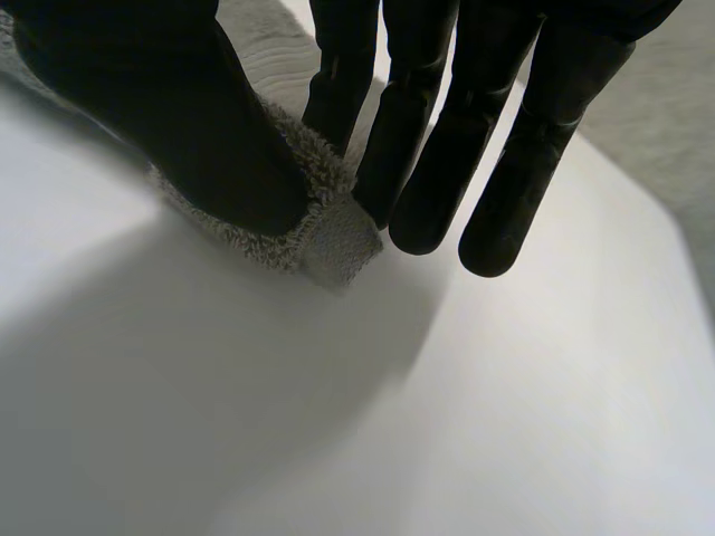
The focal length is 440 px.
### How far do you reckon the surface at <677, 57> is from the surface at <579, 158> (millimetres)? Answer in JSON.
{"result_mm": 146}

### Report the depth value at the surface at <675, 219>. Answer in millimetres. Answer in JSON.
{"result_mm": 563}

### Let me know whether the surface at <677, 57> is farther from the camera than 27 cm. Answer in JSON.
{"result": true}

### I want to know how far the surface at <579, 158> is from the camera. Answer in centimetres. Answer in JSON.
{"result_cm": 51.5}

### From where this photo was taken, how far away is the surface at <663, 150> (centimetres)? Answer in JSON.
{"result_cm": 53.5}

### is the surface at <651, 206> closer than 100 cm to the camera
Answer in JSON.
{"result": true}

